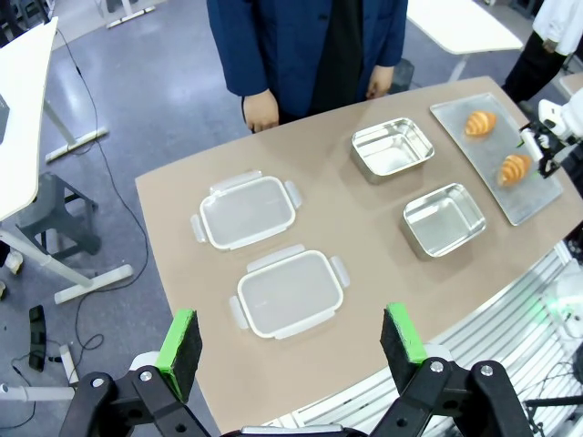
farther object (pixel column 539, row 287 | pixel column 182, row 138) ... pixel column 182, row 138
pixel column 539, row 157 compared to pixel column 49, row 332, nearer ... pixel column 539, row 157
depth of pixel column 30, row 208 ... 47.1 inches
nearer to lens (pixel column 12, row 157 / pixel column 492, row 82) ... pixel column 12, row 157
